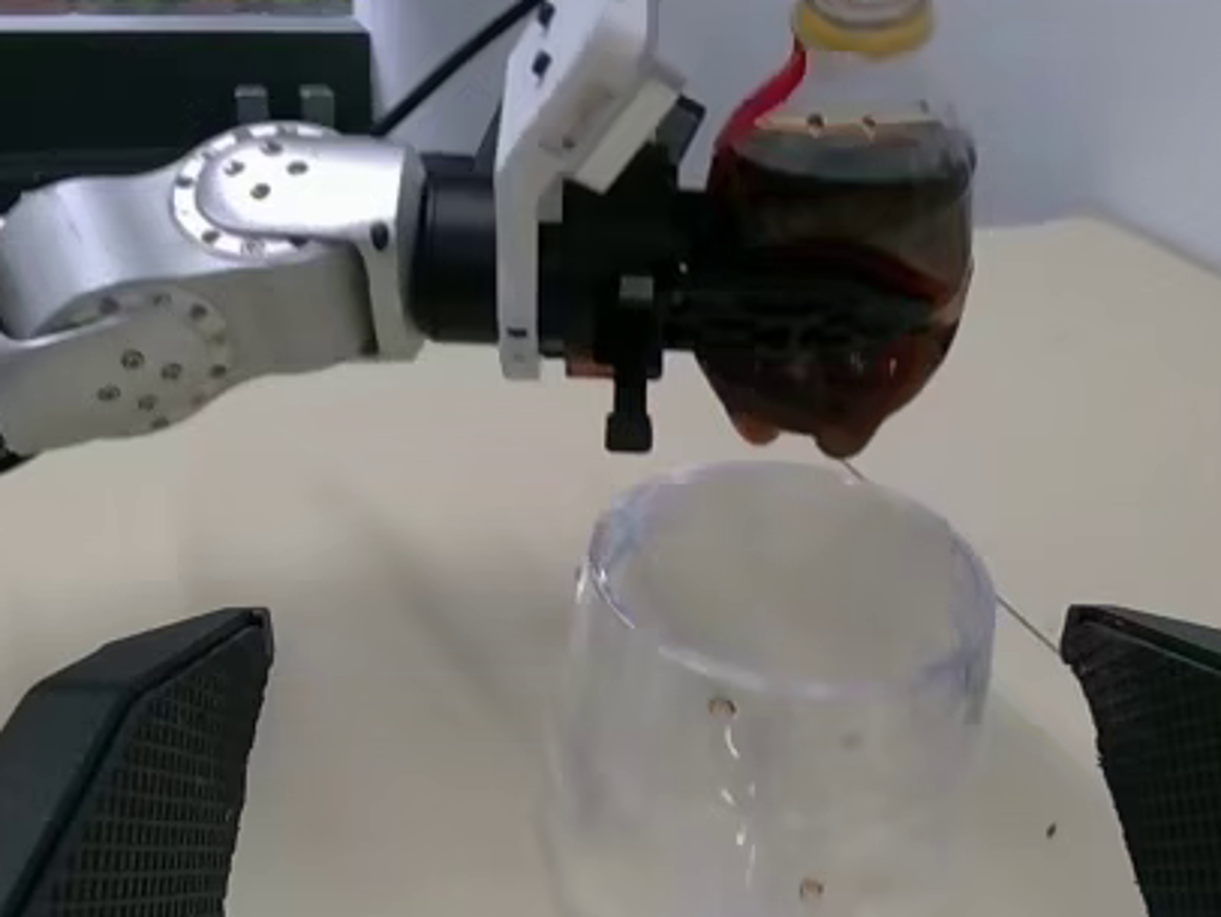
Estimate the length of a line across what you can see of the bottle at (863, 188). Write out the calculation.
Real size ≈ 6.4 cm
Opposite edges: (710, 181), (969, 194)
Apparent size = √((969 - 710)² + (194 - 181)²) = 259 px
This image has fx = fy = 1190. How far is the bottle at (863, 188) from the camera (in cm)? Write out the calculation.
Distance from the camera = focal length · real size / apparent size = 1190 · 6.4 / 259 = 29.4 cm
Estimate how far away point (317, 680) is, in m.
0.40
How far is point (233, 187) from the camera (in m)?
0.32
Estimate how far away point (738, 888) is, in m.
0.17
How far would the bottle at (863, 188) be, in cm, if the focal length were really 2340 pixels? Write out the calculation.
Distance from the camera = focal length · real size / apparent size = 2340 · 6.4 / 259 = 57.8 cm
